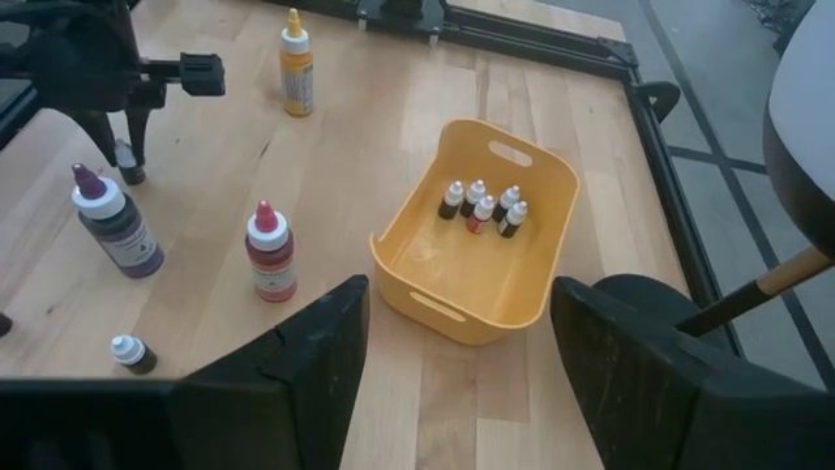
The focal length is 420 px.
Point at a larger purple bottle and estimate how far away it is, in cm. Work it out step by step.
Pixel: (108, 213)
Endpoints: (93, 235), (133, 203)
Size in pixels = sqrt((133 - 93)^2 + (235 - 203)^2) = 51 px
True size ≈ 3.5 cm
Depth = focal length * true size / size in pixels = 420 * 3.5 / 51 = 28.8 cm
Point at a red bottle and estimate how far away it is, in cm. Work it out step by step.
Pixel: (268, 240)
Endpoints: (249, 253), (293, 249)
Size in pixels = sqrt((293 - 249)^2 + (253 - 249)^2) = 44 px
True size ≈ 3.1 cm
Depth = focal length * true size / size in pixels = 420 * 3.1 / 44 = 29.6 cm
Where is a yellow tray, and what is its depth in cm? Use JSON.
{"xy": [462, 280], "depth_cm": 41.2}
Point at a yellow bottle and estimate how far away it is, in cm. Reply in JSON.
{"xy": [296, 58], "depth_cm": 44.1}
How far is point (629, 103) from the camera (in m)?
0.644
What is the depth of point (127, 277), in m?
0.355
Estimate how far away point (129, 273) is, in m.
0.347
